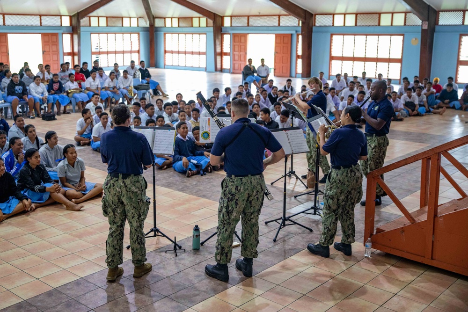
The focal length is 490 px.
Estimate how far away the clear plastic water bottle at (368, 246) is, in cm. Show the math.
Endpoints: (369, 237), (367, 257)
Real size ≈ 21.7 cm
Size in pixels = √((369 - 367)² + (257 - 237)²) = 20 px
Depth = focal length · real size / size in pixels = 490 · 21.7 / 20 = 531.6 cm
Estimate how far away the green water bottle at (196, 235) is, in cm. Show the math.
Endpoints: (196, 224), (196, 250)
Real size ≈ 28.5 cm
Size in pixels = 250 - 224 = 26 px
Depth = focal length · real size / size in pixels = 490 · 28.5 / 26 = 537.1 cm
